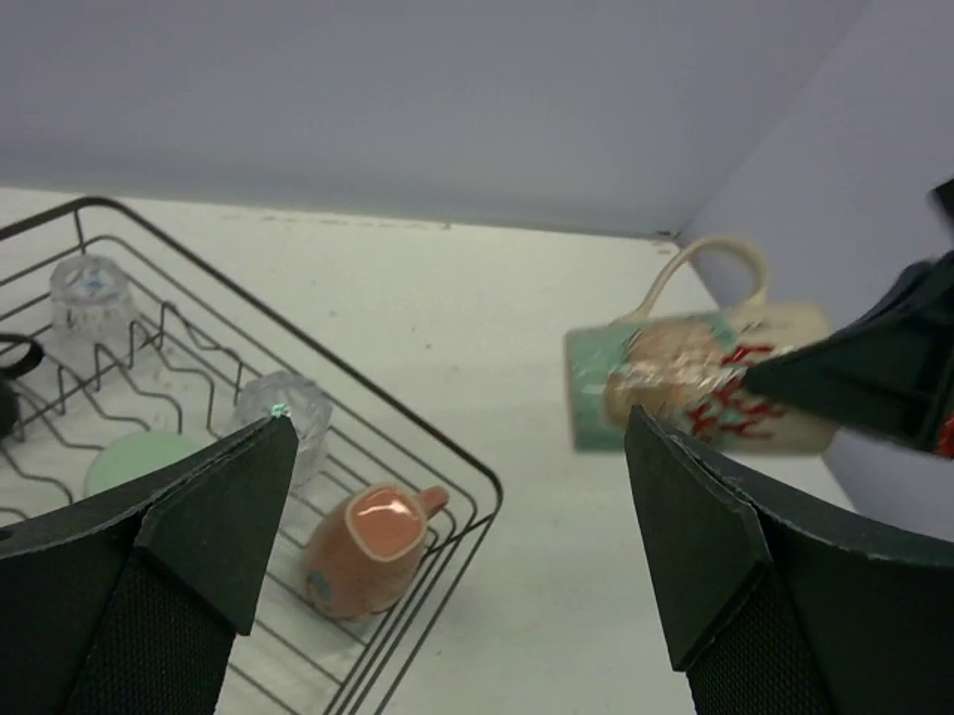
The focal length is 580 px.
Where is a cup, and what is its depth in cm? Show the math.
Position in the image: (365, 547)
Edge pixels: (320, 522), (417, 566)
Apparent span = √((417 − 320)² + (566 − 522)²) = 107 px
True span ≈ 7.1 cm
Distance from the camera = focal length × true span ÷ apparent span = 580 × 7.1 ÷ 107 = 38.5 cm
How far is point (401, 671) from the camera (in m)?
0.435
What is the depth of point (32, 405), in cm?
43.6
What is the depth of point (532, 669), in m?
0.477
